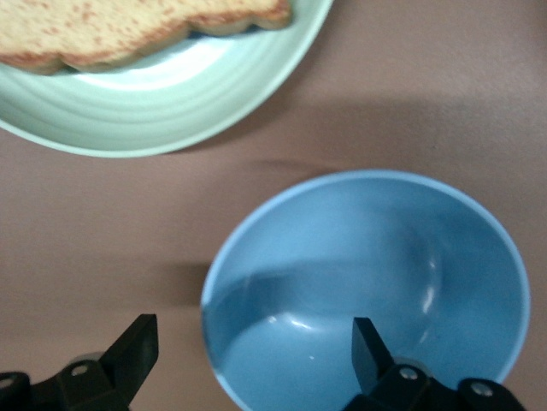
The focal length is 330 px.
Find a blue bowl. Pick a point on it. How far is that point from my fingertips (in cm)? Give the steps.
Where the fingertips would meet: at (255, 334), depth ≈ 16.4 cm
Blue bowl: at (396, 248), depth ≈ 17.7 cm
Forward = object depth − fingertip depth = 17.7 − 16.4 = 1.3 cm
Right of the fingertips ≈ 7.4 cm
Down from the fingertips ≈ -4.1 cm
Total distance = √(forward² + right² + down²) = √(1.3² + 7.4² + (-4.1)²) = 8.6 cm
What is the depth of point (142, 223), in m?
0.183
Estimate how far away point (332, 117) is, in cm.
16.6
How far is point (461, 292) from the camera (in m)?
0.162
